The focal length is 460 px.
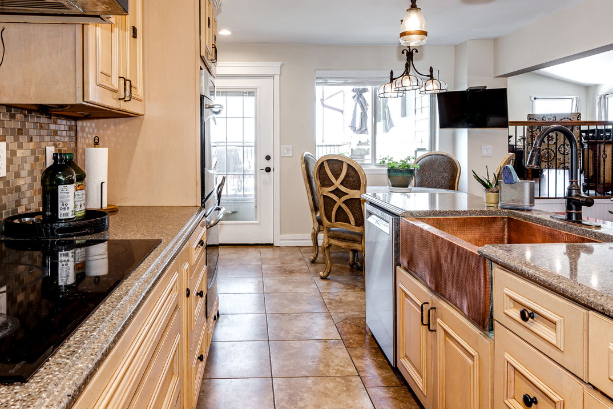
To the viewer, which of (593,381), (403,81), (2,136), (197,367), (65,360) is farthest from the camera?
(403,81)

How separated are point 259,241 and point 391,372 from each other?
3.15 metres

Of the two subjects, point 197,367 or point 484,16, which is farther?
point 484,16

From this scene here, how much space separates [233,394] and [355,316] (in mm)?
1262

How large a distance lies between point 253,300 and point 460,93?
10.9 feet

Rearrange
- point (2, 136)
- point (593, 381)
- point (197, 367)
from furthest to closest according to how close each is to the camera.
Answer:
1. point (197, 367)
2. point (2, 136)
3. point (593, 381)

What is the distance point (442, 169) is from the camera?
15.8 ft

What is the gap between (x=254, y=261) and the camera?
189 inches

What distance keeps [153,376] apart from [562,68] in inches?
380

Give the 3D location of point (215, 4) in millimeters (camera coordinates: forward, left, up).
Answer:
(2983, 640, 1390)

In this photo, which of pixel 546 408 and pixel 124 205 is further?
pixel 124 205

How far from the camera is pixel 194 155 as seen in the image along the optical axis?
2421 mm

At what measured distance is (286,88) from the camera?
5322 mm

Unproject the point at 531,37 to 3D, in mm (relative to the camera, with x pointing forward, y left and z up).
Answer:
(4621, -2237, 1695)

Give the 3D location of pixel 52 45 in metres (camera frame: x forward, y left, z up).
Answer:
(1.49, 0.90, 0.56)

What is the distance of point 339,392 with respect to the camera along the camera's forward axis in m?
2.40

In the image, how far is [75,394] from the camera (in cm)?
64

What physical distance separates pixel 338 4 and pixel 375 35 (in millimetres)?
1278

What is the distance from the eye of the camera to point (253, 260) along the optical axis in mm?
4843

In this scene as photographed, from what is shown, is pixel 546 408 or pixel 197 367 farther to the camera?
pixel 197 367

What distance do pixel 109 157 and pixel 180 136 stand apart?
396mm

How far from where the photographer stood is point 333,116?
567 centimetres

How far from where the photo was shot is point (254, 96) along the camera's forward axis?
207 inches
